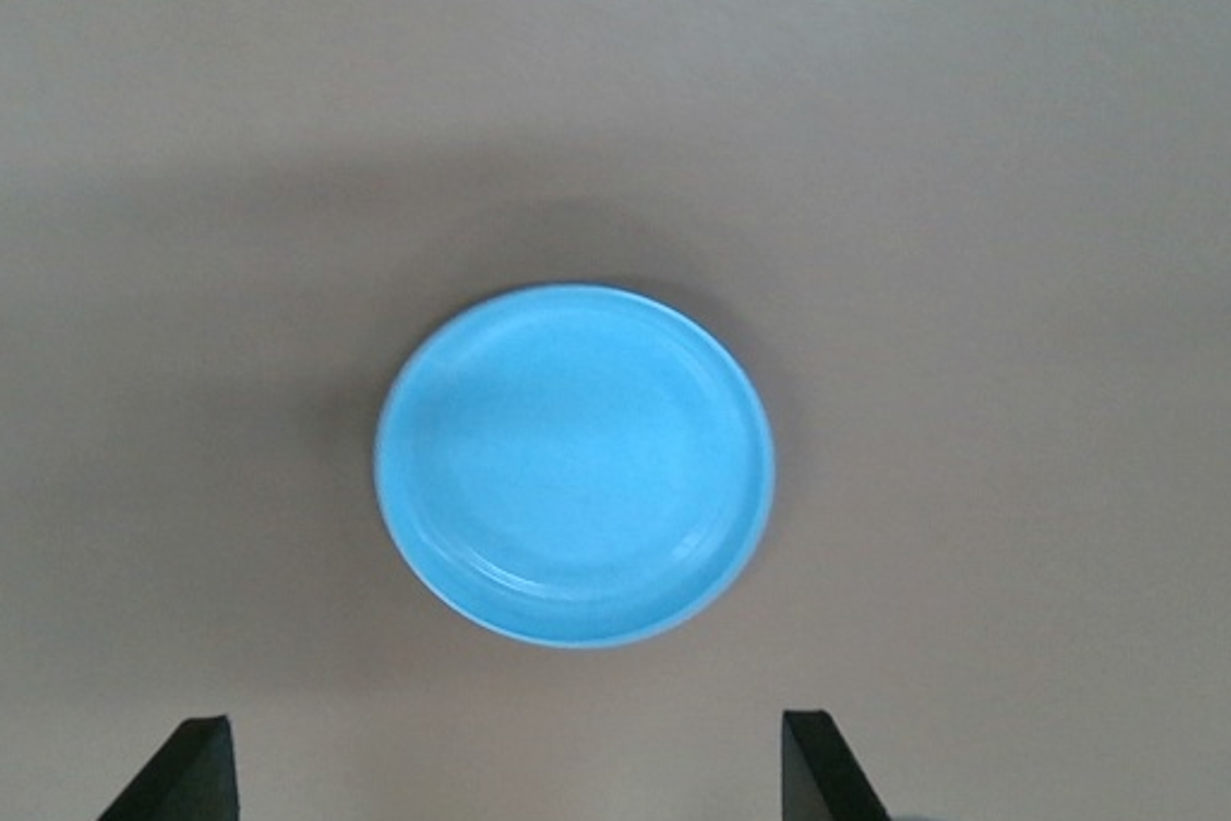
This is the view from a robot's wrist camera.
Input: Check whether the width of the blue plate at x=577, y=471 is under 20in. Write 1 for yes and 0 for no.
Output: 1
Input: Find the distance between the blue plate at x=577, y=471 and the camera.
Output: 48.8cm.
